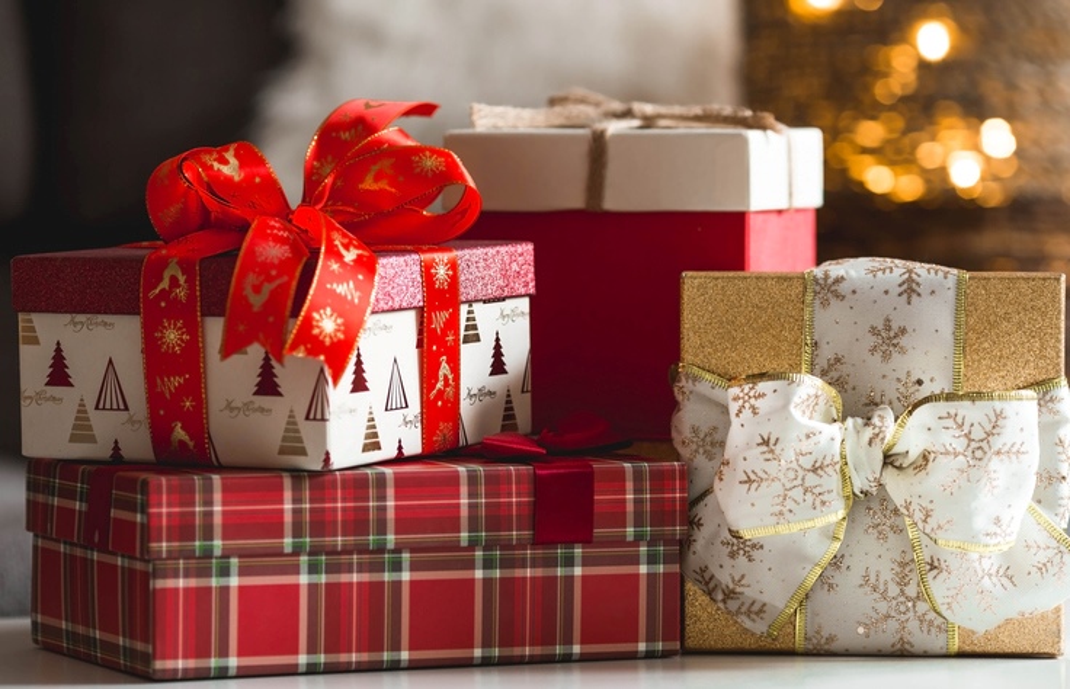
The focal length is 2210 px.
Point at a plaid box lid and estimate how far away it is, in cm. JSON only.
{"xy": [346, 508], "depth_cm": 92.8}
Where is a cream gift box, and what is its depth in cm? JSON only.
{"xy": [256, 384], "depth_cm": 92.6}
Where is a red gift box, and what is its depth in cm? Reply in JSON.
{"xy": [352, 566], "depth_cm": 93.7}
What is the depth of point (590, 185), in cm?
106.5
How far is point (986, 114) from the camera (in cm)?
123.6
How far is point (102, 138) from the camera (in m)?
1.093
